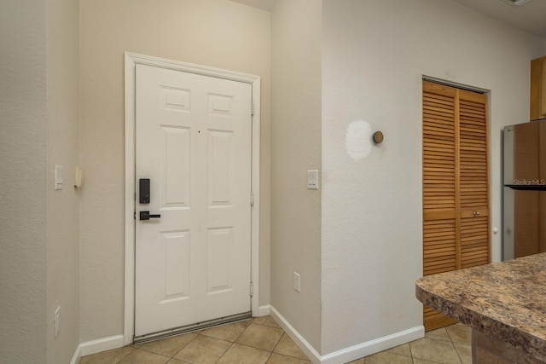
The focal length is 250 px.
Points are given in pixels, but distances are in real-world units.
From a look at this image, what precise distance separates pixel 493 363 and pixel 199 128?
6.66ft

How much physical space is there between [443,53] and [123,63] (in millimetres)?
2470

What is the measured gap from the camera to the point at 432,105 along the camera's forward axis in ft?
6.69

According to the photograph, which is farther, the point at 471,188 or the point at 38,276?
the point at 471,188

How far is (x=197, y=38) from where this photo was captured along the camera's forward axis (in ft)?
6.70

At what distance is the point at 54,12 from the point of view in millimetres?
1287

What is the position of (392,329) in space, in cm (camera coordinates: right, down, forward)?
(86, 107, 185)

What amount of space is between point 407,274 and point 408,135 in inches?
41.1

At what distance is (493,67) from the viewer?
7.66ft

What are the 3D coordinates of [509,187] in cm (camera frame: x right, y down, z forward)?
(216, 5, 233)

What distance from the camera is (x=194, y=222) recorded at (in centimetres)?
204

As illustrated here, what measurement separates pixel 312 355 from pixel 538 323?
1464 mm

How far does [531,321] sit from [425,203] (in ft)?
5.36

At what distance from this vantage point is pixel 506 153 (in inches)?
92.5

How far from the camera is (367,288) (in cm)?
176

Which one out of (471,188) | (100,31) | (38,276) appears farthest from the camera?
(471,188)

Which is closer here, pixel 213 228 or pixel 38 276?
pixel 38 276

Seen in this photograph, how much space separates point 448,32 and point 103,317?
135 inches

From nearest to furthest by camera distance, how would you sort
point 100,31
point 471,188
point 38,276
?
point 38,276
point 100,31
point 471,188

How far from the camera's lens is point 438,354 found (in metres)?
1.76

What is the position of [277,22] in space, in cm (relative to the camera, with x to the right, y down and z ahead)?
(4, -137, 219)

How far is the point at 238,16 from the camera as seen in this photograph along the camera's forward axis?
2182 millimetres

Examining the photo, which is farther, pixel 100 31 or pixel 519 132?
pixel 519 132
